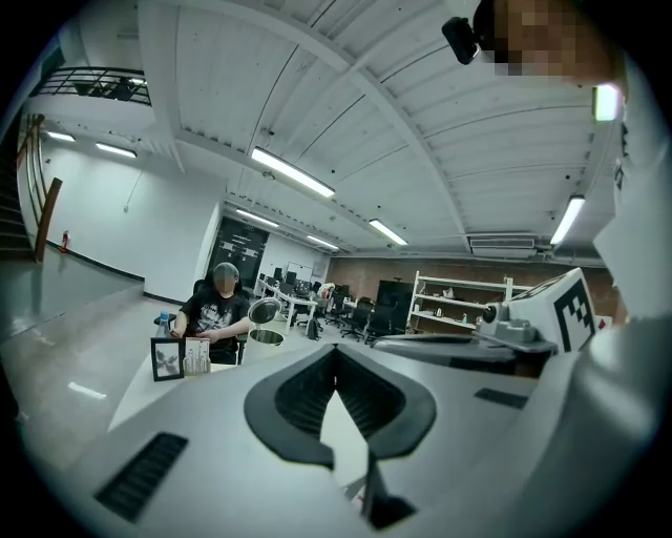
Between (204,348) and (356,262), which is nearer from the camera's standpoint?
(204,348)

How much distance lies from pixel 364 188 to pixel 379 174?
17.07 inches

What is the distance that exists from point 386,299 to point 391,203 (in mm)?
2671

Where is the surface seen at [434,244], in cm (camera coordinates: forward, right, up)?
(383.8, 262.8, 68.5)

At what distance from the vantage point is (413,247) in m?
4.43

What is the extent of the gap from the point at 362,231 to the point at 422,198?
85.59 inches

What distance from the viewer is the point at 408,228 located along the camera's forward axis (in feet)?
11.33

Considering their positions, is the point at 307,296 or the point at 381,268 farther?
the point at 381,268

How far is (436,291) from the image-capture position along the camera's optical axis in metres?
3.68

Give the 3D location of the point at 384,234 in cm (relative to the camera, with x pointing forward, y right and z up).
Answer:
(406.0, 129.6, 92.9)

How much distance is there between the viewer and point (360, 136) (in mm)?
1490

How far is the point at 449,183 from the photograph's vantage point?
1754mm

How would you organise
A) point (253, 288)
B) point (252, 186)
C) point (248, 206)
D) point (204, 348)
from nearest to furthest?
point (204, 348) < point (252, 186) < point (248, 206) < point (253, 288)

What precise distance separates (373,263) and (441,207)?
3.22m

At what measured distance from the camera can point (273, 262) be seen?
469.6 centimetres

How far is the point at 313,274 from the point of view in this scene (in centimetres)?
522.7

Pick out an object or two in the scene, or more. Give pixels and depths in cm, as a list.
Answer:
- kettle (266, 337): 56.8 cm

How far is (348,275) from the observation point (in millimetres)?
5714
